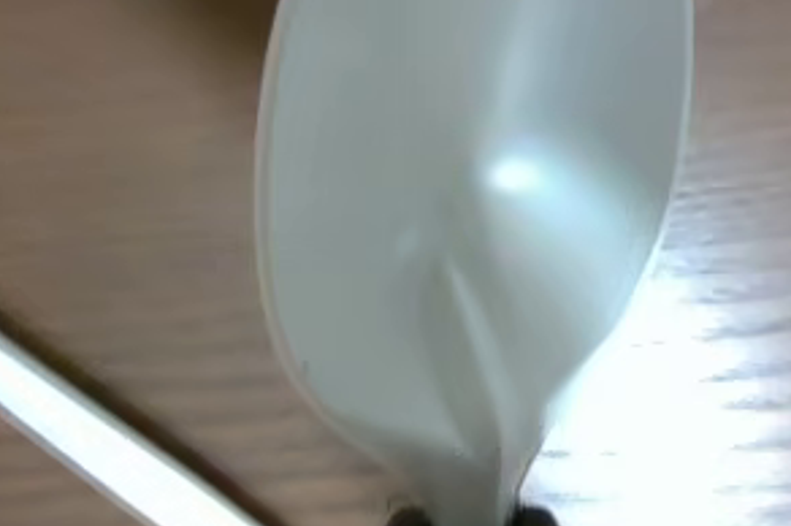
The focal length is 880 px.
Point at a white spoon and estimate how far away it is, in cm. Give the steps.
Location: (480, 63)
Edges: (260, 138), (659, 229)
Span in the image = sqrt((659 - 260)^2 + (229 - 138)^2) = 409 px
Actual span ≈ 6.3 cm
Distance from the camera = focal length * actual span / span in the image = 880 * 6.3 / 409 = 13.6 cm
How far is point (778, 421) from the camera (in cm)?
15.8
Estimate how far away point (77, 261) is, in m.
0.14
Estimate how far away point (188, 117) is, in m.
0.13
